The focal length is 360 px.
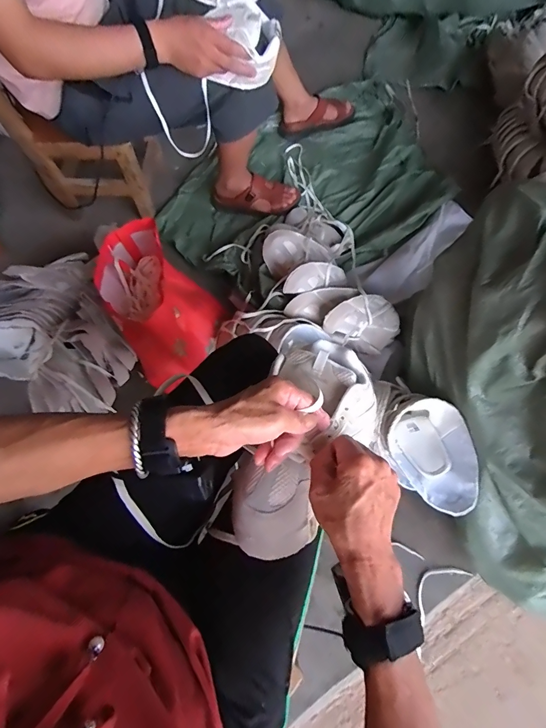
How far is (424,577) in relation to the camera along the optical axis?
79.4cm

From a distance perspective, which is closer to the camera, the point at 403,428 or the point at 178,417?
the point at 178,417

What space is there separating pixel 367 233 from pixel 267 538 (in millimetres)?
1071

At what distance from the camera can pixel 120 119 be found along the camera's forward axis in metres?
0.93

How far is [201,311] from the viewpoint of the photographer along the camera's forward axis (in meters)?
0.91

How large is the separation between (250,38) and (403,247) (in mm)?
649

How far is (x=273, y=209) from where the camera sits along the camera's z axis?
1.25 m

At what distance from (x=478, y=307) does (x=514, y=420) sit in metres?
0.21

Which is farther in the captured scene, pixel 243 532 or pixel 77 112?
pixel 77 112

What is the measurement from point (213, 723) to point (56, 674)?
0.15m

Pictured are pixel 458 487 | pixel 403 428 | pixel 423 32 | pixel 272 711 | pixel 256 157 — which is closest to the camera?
pixel 272 711

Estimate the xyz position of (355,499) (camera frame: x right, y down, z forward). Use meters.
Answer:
(0.068, 0.112, 0.299)

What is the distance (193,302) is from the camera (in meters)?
0.90

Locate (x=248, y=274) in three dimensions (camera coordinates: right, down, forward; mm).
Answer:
(-75, -268, 1085)

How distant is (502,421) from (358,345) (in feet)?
1.20

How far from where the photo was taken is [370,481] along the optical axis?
0.31m

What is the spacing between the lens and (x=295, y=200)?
48.72 inches

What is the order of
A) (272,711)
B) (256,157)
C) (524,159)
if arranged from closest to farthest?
(272,711)
(524,159)
(256,157)

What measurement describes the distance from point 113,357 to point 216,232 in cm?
60.2

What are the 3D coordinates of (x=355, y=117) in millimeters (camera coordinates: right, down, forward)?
(336, -1000, 1476)

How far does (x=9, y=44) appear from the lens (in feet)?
2.33

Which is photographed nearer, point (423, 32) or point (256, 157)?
point (256, 157)

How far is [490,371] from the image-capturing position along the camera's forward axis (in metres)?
0.61
